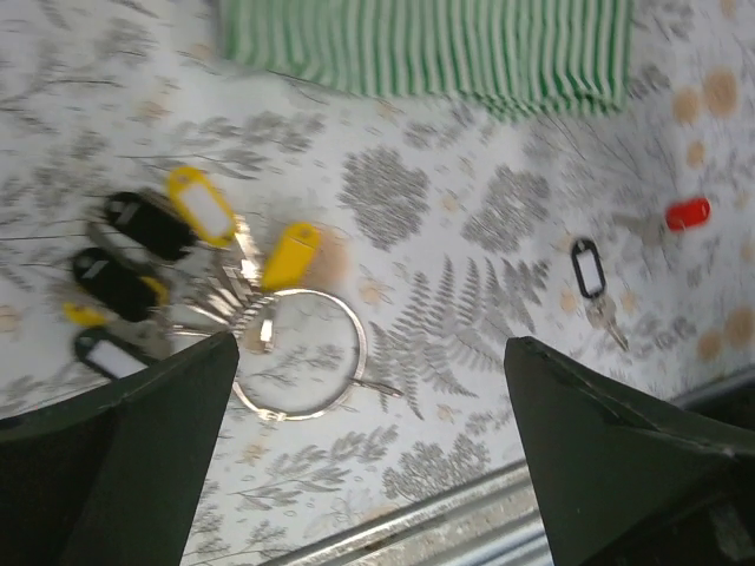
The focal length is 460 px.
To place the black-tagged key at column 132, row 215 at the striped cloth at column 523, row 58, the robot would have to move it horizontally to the right in the image.
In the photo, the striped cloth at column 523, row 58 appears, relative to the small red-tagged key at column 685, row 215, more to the left.
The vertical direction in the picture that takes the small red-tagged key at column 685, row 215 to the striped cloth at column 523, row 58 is up.
